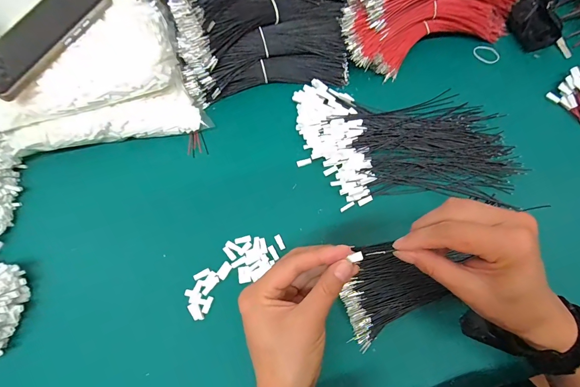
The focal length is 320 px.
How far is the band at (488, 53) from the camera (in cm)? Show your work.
Opposite edges: (472, 50), (500, 59)
Actual size ≈ 4.5 cm
Apparent size = √((500 - 472)² + (59 - 50)²) = 29 px
Depth = focal length · actual size / apparent size = 320 · 4.5 / 29 = 49.7 cm
